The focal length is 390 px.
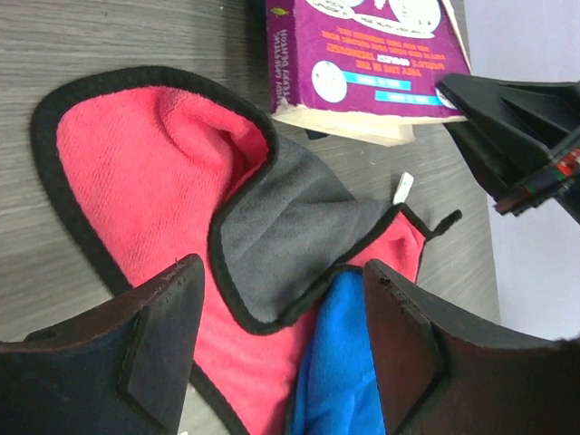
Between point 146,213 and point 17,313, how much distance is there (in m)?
0.071

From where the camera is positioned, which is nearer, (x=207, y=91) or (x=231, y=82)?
(x=207, y=91)

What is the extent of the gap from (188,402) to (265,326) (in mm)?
63

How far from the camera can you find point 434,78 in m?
0.249

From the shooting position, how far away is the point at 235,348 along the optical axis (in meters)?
0.238

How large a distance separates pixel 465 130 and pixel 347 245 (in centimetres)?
11.3

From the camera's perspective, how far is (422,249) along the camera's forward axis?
1.341ft

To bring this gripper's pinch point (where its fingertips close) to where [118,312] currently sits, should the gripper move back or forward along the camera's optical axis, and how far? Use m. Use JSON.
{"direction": "back", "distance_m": 0.058}

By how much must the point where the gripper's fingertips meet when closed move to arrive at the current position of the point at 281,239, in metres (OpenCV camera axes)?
(-0.003, -0.004, 0.108)

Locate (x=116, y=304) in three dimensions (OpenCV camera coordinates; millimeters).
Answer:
(-43, 22, 96)

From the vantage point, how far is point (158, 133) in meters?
0.207

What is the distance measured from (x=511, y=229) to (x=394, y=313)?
547 mm

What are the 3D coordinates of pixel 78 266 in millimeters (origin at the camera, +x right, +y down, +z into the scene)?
(-100, 23, 183)

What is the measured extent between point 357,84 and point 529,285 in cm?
50.0

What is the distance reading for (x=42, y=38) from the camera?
176 mm

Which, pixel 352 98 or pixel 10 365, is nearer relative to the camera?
pixel 10 365

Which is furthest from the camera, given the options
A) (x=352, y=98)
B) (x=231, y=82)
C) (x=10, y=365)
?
(x=231, y=82)

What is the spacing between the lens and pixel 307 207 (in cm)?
26.8

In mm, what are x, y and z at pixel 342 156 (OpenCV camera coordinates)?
(43, -51, 327)

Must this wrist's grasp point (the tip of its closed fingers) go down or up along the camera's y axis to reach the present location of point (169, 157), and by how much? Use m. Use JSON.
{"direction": "up", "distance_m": 0.051}

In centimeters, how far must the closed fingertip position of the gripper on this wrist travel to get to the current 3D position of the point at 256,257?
9.9

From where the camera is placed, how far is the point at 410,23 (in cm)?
25.1

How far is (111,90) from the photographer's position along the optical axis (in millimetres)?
190

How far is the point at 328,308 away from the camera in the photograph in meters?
0.268

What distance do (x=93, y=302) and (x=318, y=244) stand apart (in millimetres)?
147

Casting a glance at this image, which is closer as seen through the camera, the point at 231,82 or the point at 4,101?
the point at 4,101

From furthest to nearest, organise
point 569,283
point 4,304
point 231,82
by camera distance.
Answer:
1. point 569,283
2. point 231,82
3. point 4,304
